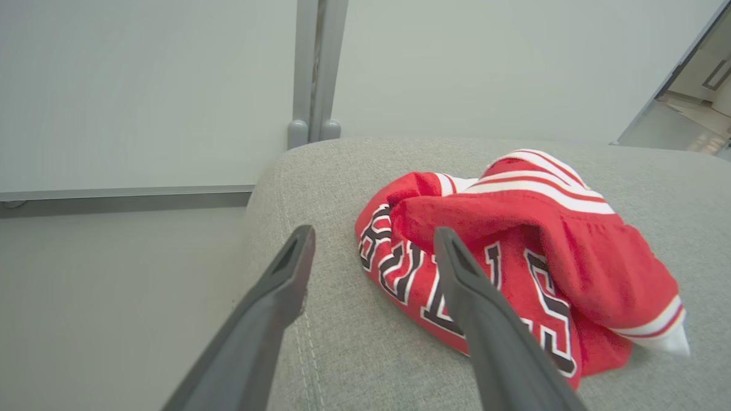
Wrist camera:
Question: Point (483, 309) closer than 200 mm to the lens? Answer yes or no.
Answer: yes

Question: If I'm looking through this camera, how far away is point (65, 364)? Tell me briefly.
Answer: Point (65, 364) appears at a camera distance of 400 mm.

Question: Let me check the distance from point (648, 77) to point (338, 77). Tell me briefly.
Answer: Point (648, 77) and point (338, 77) sit about 833 mm from each other.

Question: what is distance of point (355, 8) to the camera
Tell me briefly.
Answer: The picture puts point (355, 8) at a depth of 486 mm.

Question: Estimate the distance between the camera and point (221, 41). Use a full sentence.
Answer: The estimated depth of point (221, 41) from the camera is 459 mm.

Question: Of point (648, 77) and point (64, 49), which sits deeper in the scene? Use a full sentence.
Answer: Comparing point (64, 49) and point (648, 77), the more distant object is point (648, 77).

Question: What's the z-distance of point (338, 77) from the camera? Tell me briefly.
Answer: From the lens, point (338, 77) is about 554 mm away.

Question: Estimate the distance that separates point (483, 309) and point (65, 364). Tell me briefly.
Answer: The distance from point (483, 309) to point (65, 364) is 597 mm.

